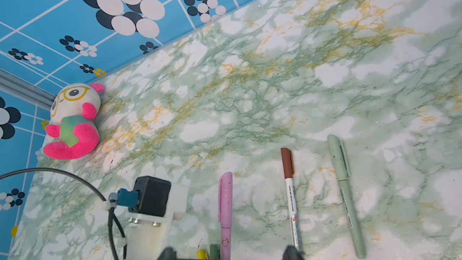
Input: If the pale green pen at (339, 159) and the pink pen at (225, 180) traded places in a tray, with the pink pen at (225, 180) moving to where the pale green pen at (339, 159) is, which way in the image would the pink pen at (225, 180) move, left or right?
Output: right
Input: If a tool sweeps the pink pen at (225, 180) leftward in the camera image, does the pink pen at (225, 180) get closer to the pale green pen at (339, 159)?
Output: no
